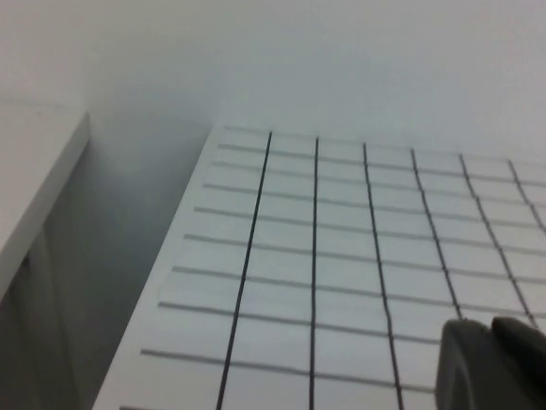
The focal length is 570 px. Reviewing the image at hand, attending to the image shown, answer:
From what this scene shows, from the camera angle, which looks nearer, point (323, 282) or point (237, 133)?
point (323, 282)

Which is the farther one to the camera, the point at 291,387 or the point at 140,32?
the point at 140,32

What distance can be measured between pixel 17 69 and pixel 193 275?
0.815 ft

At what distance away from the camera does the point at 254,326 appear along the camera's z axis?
0.981 ft

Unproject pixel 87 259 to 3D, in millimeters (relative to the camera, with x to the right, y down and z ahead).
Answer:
(-179, 53, 544)

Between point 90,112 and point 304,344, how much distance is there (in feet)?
0.926

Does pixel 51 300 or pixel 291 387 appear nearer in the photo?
pixel 291 387

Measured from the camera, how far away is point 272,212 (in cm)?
39.0

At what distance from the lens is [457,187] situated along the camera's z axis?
44.3 centimetres

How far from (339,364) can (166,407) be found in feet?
0.287

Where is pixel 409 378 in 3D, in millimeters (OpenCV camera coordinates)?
(67, 86, 282)

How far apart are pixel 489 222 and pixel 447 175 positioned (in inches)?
2.44

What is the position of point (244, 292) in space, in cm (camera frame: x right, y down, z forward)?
(-1.6, 5.0, 32.0)

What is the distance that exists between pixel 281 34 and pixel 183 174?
147mm

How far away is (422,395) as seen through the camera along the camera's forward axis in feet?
0.899

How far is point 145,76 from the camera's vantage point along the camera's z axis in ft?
1.476

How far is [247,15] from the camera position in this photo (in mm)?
423

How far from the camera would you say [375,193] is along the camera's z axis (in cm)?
42.4

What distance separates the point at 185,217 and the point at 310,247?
0.084 meters

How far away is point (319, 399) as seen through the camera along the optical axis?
0.870ft

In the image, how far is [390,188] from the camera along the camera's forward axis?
0.433m
